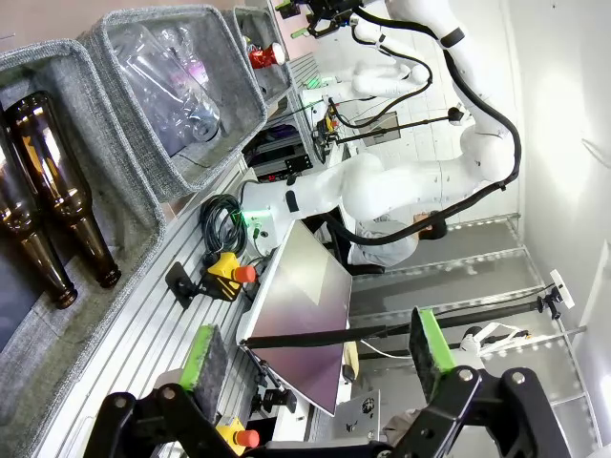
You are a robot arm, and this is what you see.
Tell me the distance from the camera to pixel (105, 139). Answer in inches.
=> approximately 11.0 inches
depth of pixel (440, 301)
Answer in inches.
=> approximately 133.1 inches
closest to cam between pixel (572, 267) and pixel (204, 110)?
=> pixel (204, 110)
